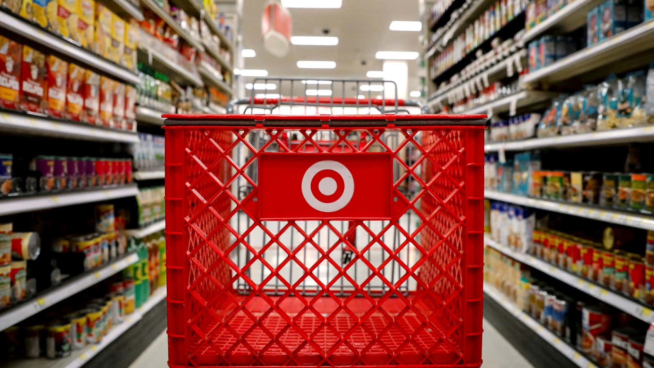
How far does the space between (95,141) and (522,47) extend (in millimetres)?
3012

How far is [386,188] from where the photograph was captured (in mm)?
1111

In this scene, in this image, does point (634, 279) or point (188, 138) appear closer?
point (188, 138)

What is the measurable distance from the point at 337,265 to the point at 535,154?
88.8 inches

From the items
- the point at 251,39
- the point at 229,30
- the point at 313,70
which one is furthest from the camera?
the point at 313,70

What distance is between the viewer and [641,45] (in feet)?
6.84

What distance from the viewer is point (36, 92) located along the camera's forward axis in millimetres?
1772

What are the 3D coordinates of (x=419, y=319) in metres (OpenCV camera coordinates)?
(0.25, 0.36, 1.14)

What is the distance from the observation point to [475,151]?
1108mm

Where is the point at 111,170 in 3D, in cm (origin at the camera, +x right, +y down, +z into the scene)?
(-122, -8, 244)

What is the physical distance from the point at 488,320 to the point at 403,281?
90.4 inches

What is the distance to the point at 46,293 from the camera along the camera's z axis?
1792 millimetres

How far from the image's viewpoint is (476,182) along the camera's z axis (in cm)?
111

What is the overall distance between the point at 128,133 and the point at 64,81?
64cm

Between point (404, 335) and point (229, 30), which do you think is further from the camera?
point (229, 30)

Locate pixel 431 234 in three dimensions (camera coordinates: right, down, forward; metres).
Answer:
(0.39, 0.19, 1.60)

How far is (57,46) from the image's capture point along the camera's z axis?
1.86 metres

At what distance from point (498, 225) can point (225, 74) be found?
444 centimetres

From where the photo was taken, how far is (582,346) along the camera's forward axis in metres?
2.16

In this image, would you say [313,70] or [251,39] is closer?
[251,39]

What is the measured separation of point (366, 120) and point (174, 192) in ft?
1.72

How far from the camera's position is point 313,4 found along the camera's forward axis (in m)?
7.92

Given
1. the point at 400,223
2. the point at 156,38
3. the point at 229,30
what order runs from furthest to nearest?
the point at 400,223 → the point at 229,30 → the point at 156,38
